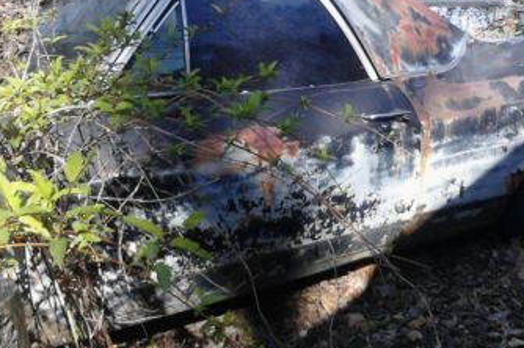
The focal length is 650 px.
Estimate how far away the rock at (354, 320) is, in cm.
302.7
